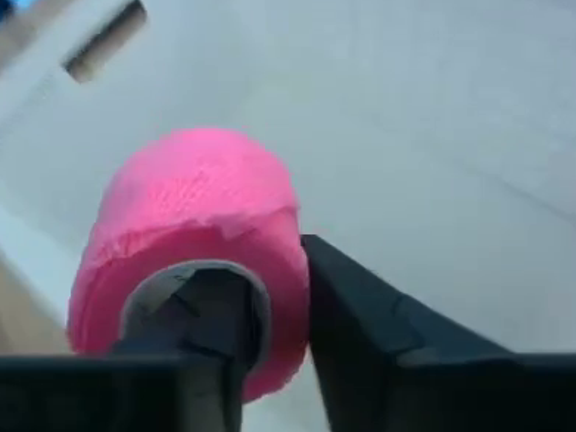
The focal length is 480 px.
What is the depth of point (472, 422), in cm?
4.4
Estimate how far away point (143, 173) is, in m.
0.095
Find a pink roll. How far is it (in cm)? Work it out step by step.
Pixel: (201, 201)
Edge pixels: (96, 224), (308, 285)
Apparent span = √((308 - 96)² + (285 - 224)²) = 221 px
Physical span ≈ 4.1 cm
Depth = focal length · physical span / apparent span = 480 · 4.1 / 221 = 8.9 cm
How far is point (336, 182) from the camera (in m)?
0.446
